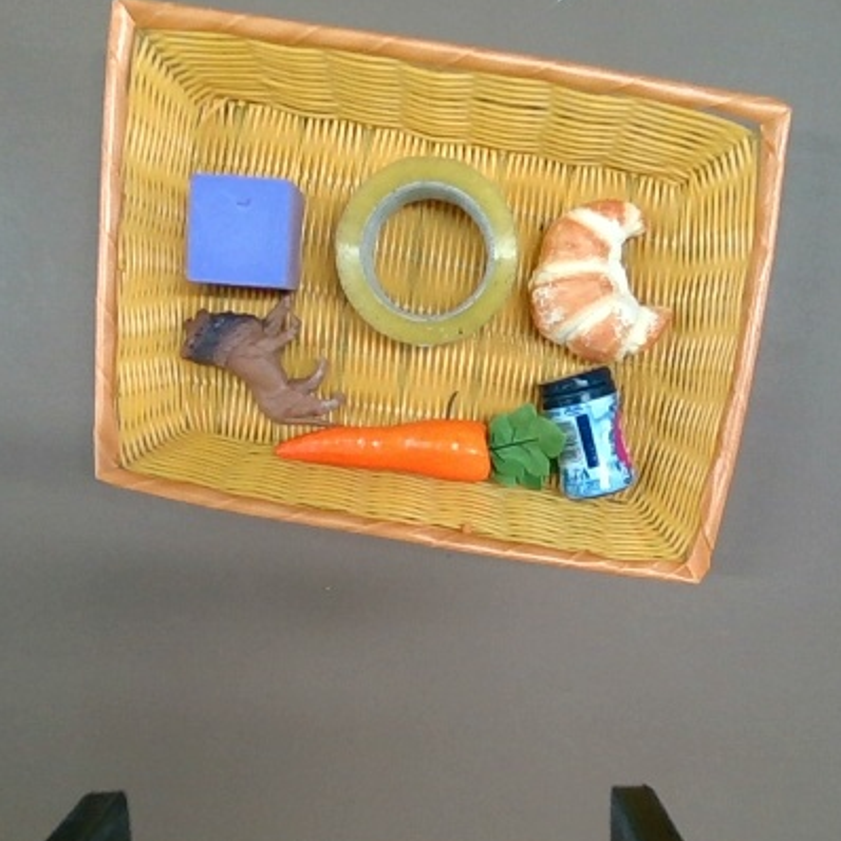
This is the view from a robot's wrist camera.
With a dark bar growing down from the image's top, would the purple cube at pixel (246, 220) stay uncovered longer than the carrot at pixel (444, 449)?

no

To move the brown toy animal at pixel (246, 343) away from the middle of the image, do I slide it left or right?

left

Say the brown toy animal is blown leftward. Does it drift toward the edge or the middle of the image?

the edge

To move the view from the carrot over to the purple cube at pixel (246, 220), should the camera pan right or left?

left

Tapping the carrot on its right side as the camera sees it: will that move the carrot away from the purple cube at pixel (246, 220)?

no

